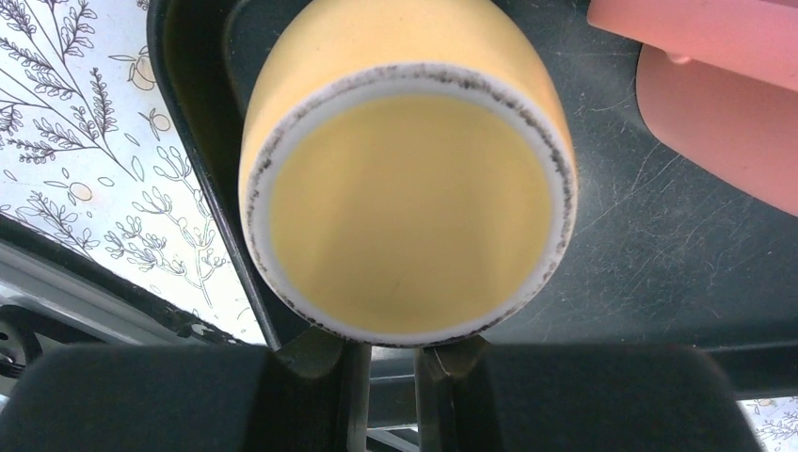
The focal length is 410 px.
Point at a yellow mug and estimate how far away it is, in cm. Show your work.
Position in the image: (408, 178)
Edges: (240, 173), (575, 173)
Span in pixels = 575 - 240 = 335 px
Physical span ≈ 5.4 cm
Distance from the camera = focal length · physical span / span in pixels = 410 · 5.4 / 335 = 6.6 cm
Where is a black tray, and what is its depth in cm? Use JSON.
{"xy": [677, 273], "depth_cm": 20.7}
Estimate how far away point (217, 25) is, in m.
0.142
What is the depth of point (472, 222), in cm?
6.6
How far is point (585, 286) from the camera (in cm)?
21.1
